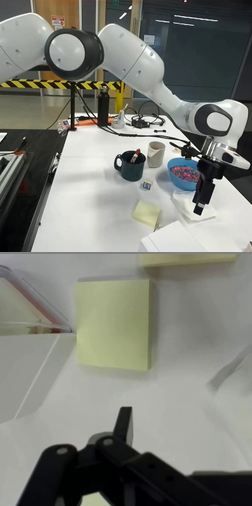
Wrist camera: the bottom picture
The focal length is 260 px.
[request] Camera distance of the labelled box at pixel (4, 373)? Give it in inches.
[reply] 8.8 inches.
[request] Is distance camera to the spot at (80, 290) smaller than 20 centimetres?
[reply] No.
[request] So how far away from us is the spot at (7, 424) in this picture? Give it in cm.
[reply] 35.9 centimetres.
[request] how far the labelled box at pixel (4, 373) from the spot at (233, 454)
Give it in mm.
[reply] 206 millimetres.
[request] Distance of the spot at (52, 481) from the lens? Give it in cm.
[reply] 9.3 centimetres.
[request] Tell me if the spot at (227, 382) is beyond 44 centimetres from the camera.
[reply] No.
